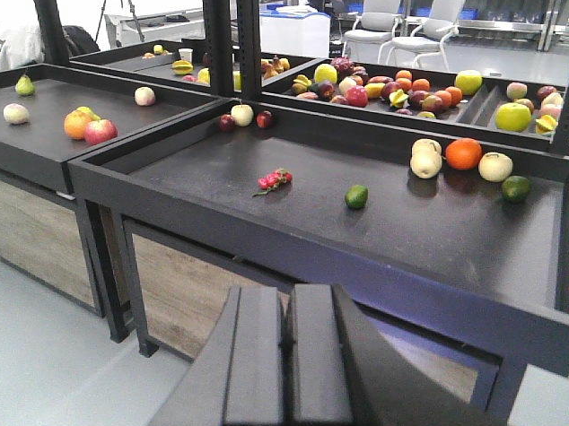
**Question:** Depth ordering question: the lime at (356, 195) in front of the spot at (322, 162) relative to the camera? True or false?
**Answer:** true

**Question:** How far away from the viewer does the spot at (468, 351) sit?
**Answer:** 0.84m

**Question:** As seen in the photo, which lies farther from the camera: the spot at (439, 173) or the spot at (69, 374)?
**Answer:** the spot at (69, 374)

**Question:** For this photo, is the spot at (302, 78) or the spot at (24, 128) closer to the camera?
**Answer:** the spot at (24, 128)

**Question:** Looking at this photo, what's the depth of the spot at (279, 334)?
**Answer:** 0.10m

